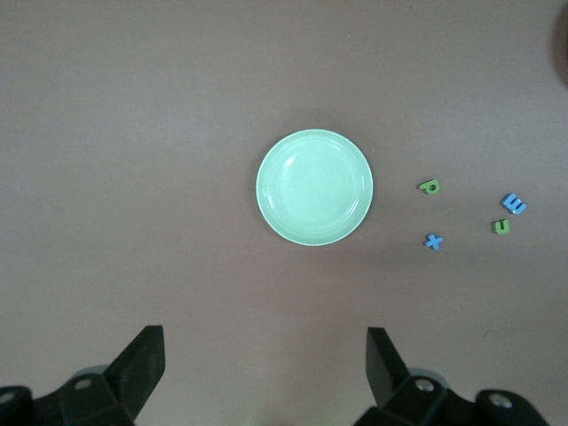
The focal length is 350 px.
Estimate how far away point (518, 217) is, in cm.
61.7
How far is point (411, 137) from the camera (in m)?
0.598
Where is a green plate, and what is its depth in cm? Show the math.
Pixel: (314, 181)
Edges: (256, 187), (372, 187)
Apparent size = 372 - 256 = 116 px
Physical size ≈ 19.9 cm
Depth = focal length · physical size / apparent size = 350 · 19.9 / 116 = 60.0 cm
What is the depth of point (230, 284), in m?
0.649
